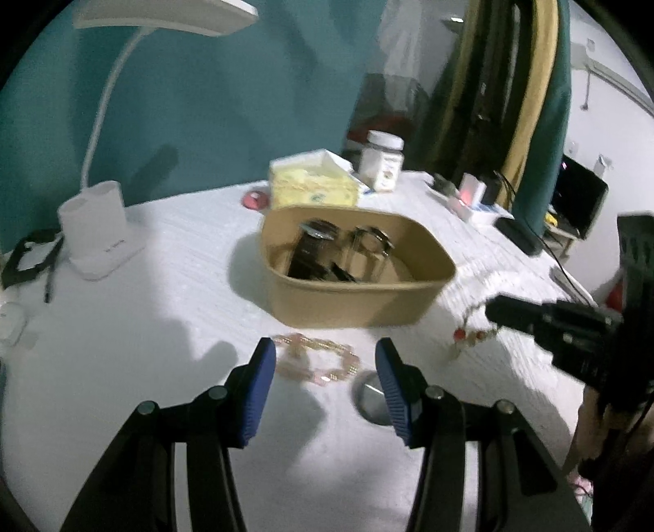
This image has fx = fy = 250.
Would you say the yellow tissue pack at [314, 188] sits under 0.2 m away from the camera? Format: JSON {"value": false}
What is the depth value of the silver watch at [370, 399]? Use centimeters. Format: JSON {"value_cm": 16.0}
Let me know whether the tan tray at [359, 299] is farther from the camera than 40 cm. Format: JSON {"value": false}
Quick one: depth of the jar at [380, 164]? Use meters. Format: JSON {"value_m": 0.416}
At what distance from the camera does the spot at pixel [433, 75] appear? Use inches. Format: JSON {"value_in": 37.1}
